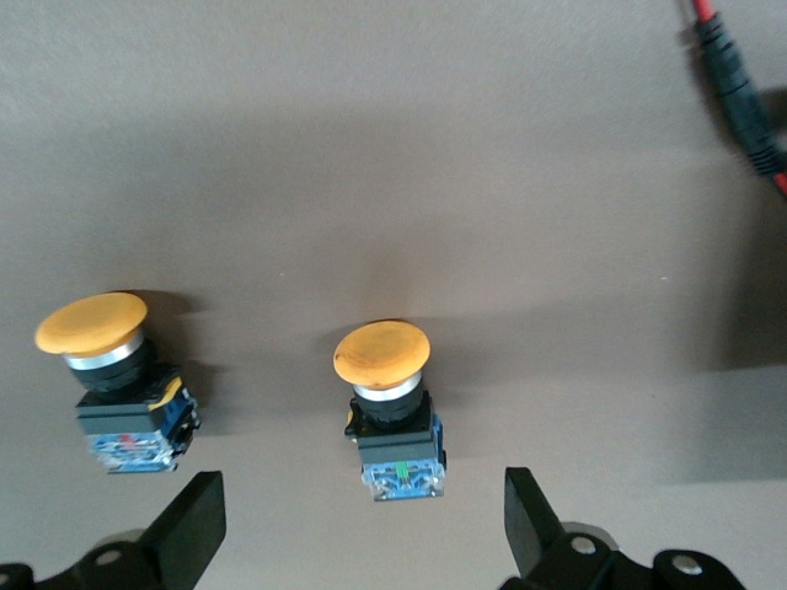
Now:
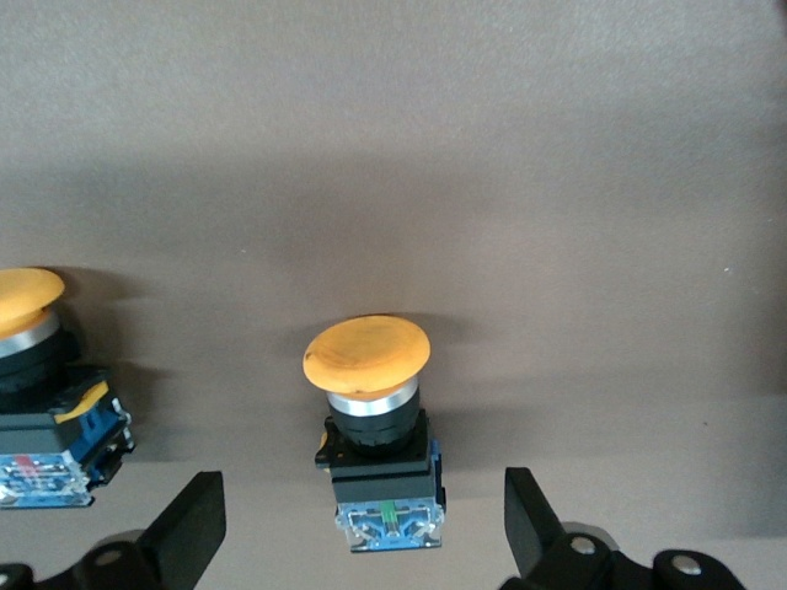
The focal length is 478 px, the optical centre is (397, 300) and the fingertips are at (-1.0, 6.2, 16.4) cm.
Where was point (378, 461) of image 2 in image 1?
[393, 433]
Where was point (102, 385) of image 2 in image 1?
[177, 379]
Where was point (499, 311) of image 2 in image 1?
[485, 314]
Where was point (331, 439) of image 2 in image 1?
[356, 416]
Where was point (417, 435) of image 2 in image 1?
[422, 412]
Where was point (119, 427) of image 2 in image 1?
[189, 410]
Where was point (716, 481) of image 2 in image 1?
[664, 439]
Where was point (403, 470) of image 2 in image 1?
[412, 439]
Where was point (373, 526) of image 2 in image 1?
[390, 481]
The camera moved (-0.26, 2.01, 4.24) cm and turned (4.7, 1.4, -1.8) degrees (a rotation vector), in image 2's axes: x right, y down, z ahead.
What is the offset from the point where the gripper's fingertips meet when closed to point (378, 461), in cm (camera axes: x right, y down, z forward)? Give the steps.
In image 1: (393, 433)
Lens distortion: small
Without the rotation = (393, 433) rotated by (-4.7, -1.4, 1.8) degrees = (376, 476)
Disparity in y = 476 - 461 = 15 px
Pixels from centre = 476 - 300 = 176 px
Depth = (focal length * move down - pixels from centre * move ahead) / disparity = (478 * 2.01 - 176 * 4.24) / 15 = (960.78 - 746.24) / 15 = 214.54 / 15 = 14.3 cm
Right of the camera = (x - centre x) * depth / focal length = (378 - 397) * 14.3 / 478 = -0.6 cm
Down from the camera = (y - centre y) * depth / focal length = (461 - 300) * 14.3 / 478 = 4.8 cm
From the fingertips = (right, down, depth) - fingertips = (-0.6, 4.8, 14.3) - (-1.0, 6.2, 16.4) = (0.4, -1.4, -2.1) cm
Is that point where the fingertips would close? maybe
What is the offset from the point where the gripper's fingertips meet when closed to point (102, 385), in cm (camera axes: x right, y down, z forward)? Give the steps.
In image 1: (177, 379)
Lens distortion: small
Without the rotation = (177, 379) rotated by (-4.7, -1.4, 1.8) degrees = (156, 414)
Disparity in x = 156 - 102 = 54 px
Pixels from centre = 156 - 397 = -241 px
Depth = (focal length * move right - pixels from centre * move ahead) / disparity = (478 * (-0.26) - (-241) * 4.24) / 54 = (-124.28 - (-1021.84)) / 54 = 897.56 / 54 = 16.6 cm
Right of the camera: about -10.4 cm
Down from the camera: about 3.0 cm
From the fingertips = (right, down, depth) - fingertips = (-10.4, 3.0, 16.6) - (-1.0, 6.2, 16.4) = (-9.4, -3.2, 0.2) cm
Is that point where the fingertips would close? no
